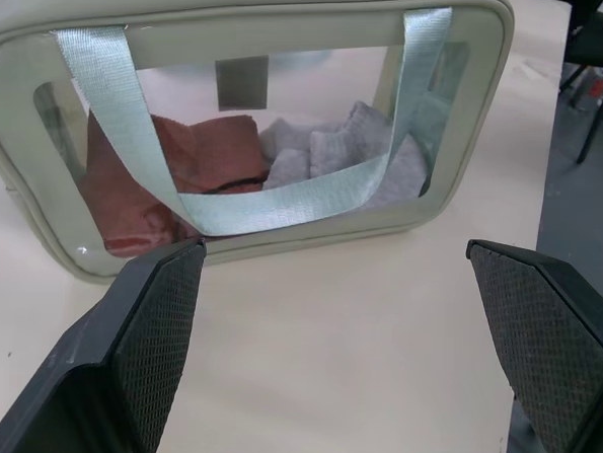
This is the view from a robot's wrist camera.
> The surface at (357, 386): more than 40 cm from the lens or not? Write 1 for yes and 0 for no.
0
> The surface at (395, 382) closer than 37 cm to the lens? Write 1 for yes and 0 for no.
1
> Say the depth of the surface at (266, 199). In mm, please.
219 mm.
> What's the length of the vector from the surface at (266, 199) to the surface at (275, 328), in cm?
7.3 cm.
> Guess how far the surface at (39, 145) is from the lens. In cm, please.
17.2 cm.
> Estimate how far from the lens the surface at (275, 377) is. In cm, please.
20.7 cm.
